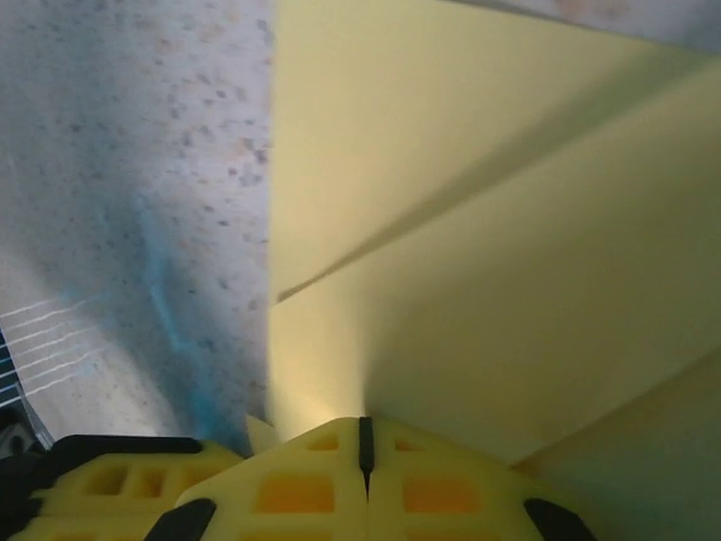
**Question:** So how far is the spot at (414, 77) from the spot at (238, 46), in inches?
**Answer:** About 1.6 inches.

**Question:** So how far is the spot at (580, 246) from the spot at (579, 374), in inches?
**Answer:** About 0.6 inches.

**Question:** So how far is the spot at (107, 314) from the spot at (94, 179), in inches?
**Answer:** About 2.7 inches.

